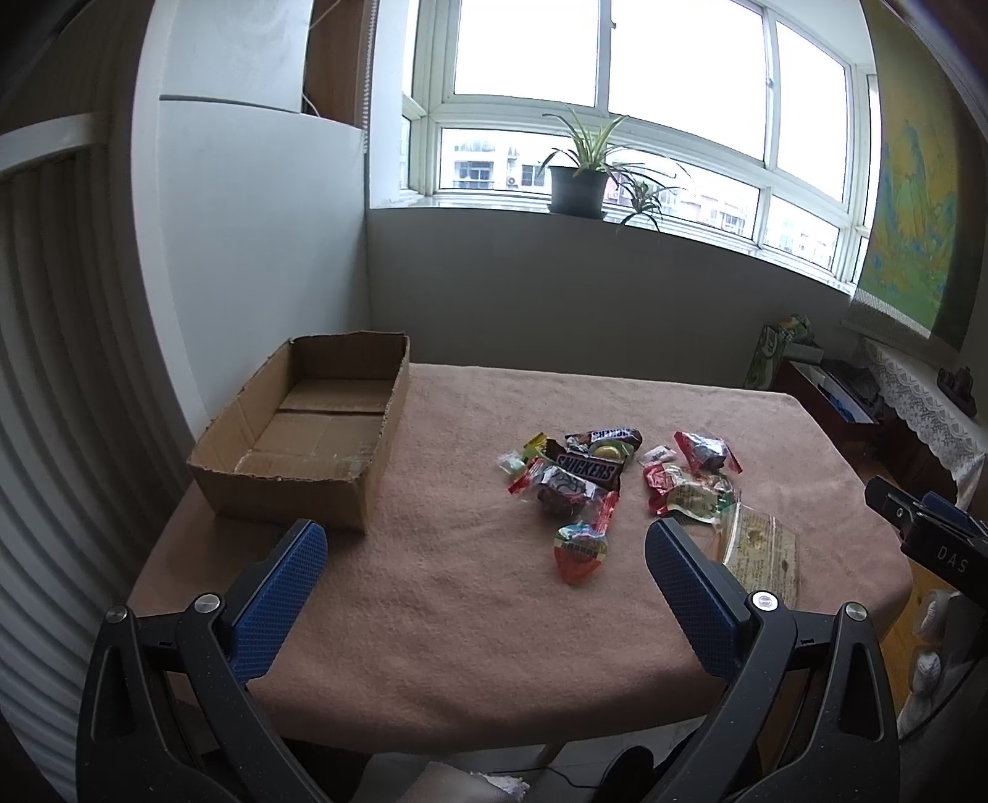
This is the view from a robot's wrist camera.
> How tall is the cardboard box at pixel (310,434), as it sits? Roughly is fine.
It's 63mm tall.
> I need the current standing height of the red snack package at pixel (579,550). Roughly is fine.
Its top is 18mm up.
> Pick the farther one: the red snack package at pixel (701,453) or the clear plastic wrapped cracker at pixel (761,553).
I'd go with the red snack package.
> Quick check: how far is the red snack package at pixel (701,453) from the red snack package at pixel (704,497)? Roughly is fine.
It comes to 50mm.
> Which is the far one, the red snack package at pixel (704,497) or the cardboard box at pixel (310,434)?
It's the cardboard box.
